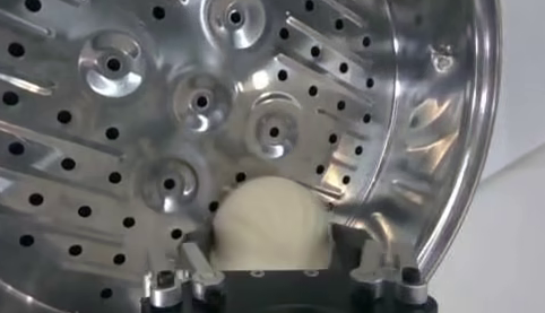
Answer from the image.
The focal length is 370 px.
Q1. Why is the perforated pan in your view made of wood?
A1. It isn't wood; it's shiny metal.

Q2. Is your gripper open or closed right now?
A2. My gripper is open, with its two fingers spread apart.

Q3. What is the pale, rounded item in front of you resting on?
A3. It is resting on a shiny metal surface with holes in it.

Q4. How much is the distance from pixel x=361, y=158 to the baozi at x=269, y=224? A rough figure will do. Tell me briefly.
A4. 9 cm or so.

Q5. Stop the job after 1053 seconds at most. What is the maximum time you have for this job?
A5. I have at most 1053 seconds for this job.

